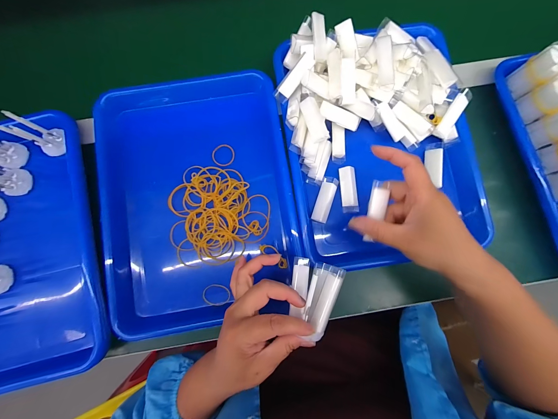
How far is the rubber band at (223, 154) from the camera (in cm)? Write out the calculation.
Opposite edges: (211, 155), (235, 155)
Real span ≈ 3.4 cm
Span in the image = 235 - 211 = 24 px
Focal length ≈ 240 px
Distance = focal length * real span / span in the image = 240 * 3.4 / 24 = 34.0 cm
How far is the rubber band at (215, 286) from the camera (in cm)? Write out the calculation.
Opposite edges: (202, 294), (230, 294)
Real span ≈ 3.8 cm
Span in the image = 230 - 202 = 28 px
Distance = focal length * real span / span in the image = 240 * 3.8 / 28 = 32.6 cm
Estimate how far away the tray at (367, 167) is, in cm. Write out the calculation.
Opposite edges: (288, 39), (330, 263)
Real span ≈ 30.2 cm
Span in the image = sqrt((330 - 288)^2 + (263 - 39)^2) = 228 px
Distance = focal length * real span / span in the image = 240 * 30.2 / 228 = 31.8 cm
